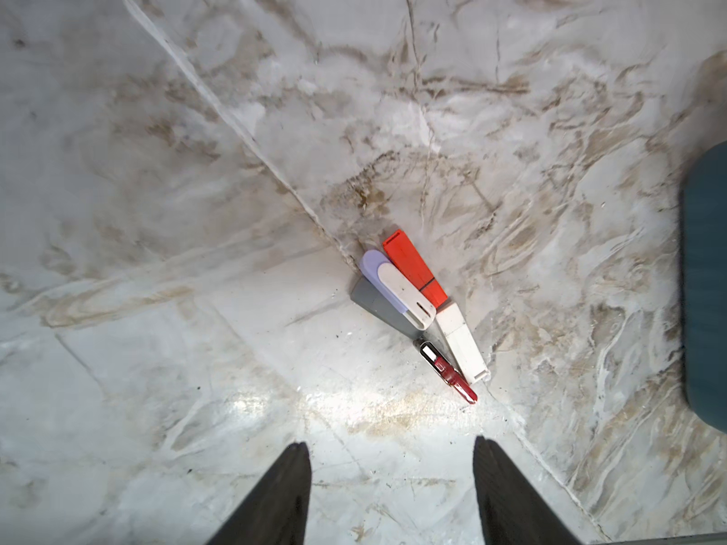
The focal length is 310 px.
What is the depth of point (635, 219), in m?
0.243
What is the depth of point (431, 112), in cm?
20.3
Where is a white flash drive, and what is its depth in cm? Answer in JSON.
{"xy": [451, 322], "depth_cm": 21.0}
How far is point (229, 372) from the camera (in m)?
0.190
